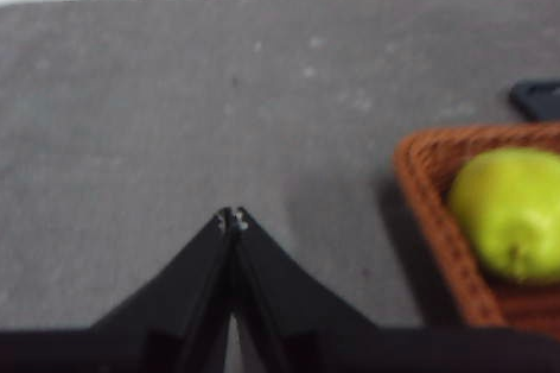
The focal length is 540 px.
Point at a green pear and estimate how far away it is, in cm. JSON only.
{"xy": [525, 208], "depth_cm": 25.5}
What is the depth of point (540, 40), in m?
0.58
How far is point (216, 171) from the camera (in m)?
0.41
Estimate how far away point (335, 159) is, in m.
0.42
